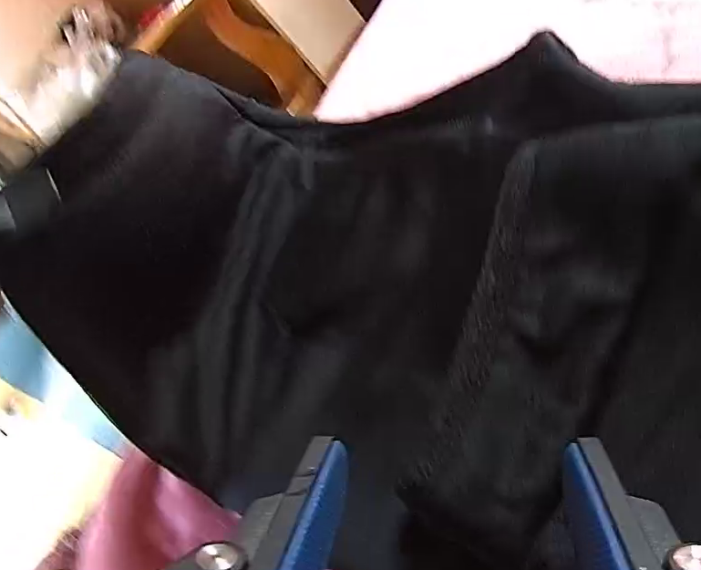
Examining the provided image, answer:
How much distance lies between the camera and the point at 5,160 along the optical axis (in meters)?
1.206

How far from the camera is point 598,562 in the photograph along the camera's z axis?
0.262ft

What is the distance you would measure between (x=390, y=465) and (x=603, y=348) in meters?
0.085

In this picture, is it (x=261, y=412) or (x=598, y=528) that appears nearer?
(x=598, y=528)

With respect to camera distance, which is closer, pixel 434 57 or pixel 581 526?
pixel 581 526

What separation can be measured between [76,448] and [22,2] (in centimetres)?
140.4

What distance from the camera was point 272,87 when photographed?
145.6cm

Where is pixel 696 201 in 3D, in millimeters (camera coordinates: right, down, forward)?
(97, -25, 137)

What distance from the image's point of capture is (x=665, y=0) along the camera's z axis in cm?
23.5

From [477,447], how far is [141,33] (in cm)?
136.2

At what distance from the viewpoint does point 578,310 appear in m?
0.156

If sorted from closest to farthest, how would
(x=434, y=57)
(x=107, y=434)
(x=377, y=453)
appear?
(x=377, y=453) < (x=434, y=57) < (x=107, y=434)

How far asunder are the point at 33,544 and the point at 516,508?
34.72 inches

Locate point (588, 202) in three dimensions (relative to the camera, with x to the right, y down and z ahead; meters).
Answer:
(0.072, -0.026, 0.160)

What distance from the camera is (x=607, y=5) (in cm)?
26.2

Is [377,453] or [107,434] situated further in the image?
[107,434]

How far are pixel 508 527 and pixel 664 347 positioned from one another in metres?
0.068

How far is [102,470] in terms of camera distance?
755 millimetres

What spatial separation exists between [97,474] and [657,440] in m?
0.815

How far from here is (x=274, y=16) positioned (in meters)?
1.412

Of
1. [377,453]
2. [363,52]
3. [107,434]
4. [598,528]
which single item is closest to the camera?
[598,528]

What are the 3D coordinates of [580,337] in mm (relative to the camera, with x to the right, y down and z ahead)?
(67, 15, 154)

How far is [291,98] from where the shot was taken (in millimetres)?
1466
